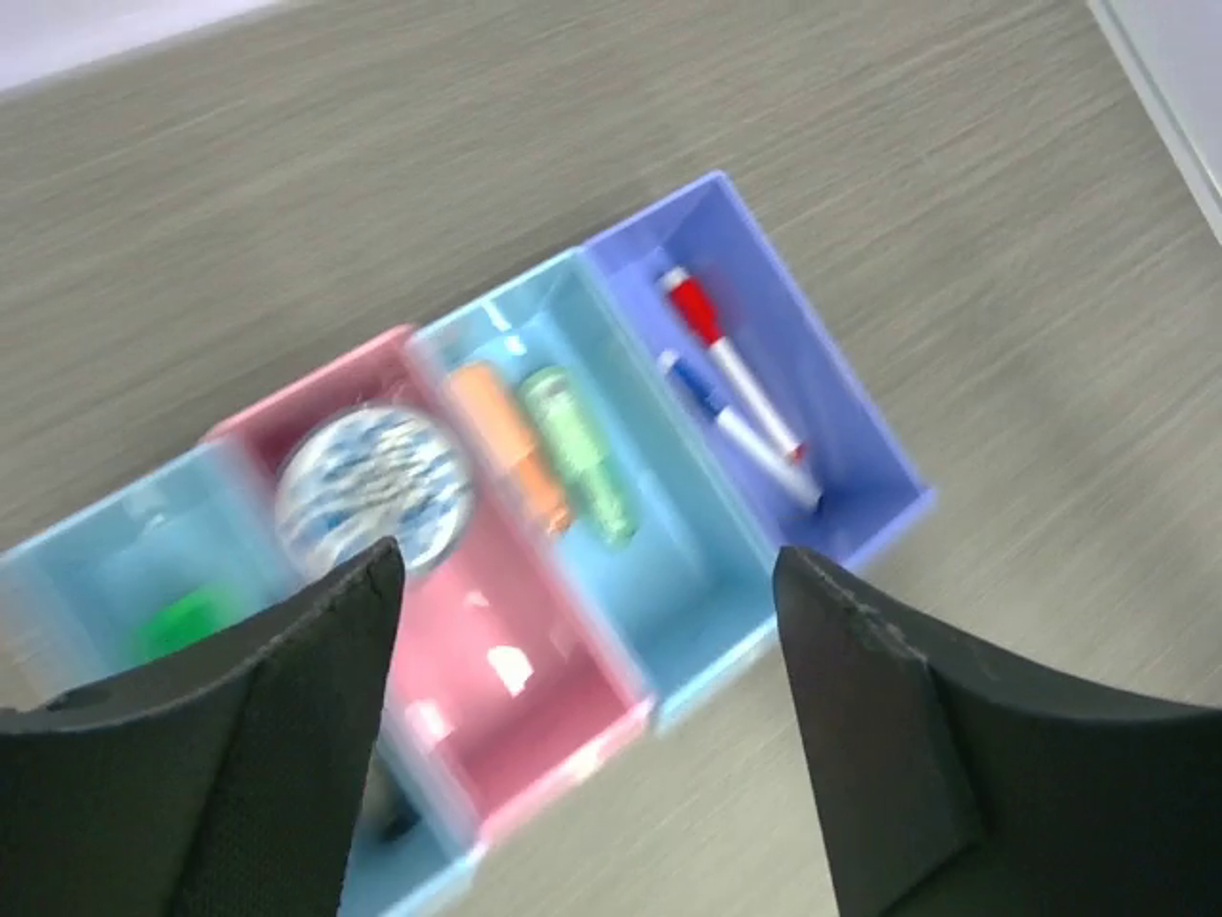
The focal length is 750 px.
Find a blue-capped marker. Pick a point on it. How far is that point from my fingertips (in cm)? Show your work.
Where the fingertips would meet: at (595, 554), depth ≈ 14.9 cm
Blue-capped marker: at (701, 402), depth ≈ 36.5 cm
Ahead = object depth - fingertip depth = 36.5 - 14.9 = 21.6 cm
Right of the fingertips ≈ 4.7 cm
Down from the fingertips ≈ -4.8 cm
Distance = sqrt(ahead^2 + right^2 + down^2) = sqrt(21.6^2 + 4.7^2 + (-4.8)^2) = 22.6 cm
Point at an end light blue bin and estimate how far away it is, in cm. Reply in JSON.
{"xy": [684, 593], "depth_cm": 35.3}
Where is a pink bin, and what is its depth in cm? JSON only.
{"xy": [520, 740], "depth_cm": 30.8}
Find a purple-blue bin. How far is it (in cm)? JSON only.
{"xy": [701, 230], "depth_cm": 33.7}
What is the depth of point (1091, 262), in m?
0.450
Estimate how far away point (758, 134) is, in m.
0.401
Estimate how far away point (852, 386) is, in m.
0.313
